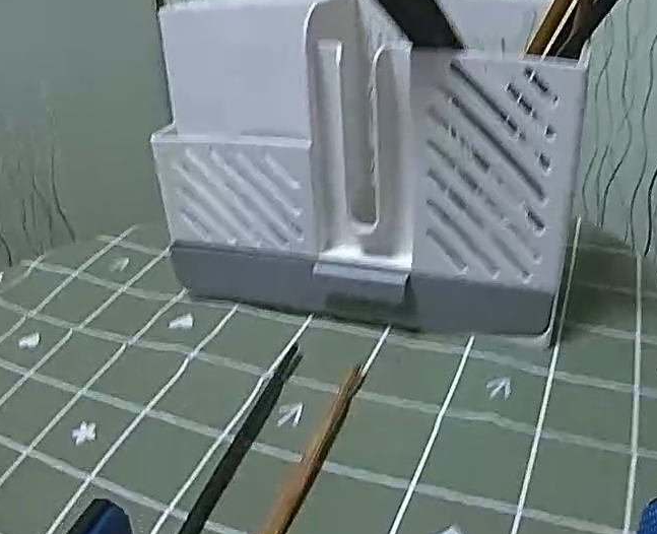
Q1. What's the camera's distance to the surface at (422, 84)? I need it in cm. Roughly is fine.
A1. 29 cm

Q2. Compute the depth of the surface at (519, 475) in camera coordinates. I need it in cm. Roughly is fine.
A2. 26 cm

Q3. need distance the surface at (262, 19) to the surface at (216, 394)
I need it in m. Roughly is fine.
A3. 0.20 m

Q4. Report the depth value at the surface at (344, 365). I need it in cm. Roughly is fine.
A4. 33 cm

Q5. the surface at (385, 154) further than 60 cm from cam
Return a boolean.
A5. False

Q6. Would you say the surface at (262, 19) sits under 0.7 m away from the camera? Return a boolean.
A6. True

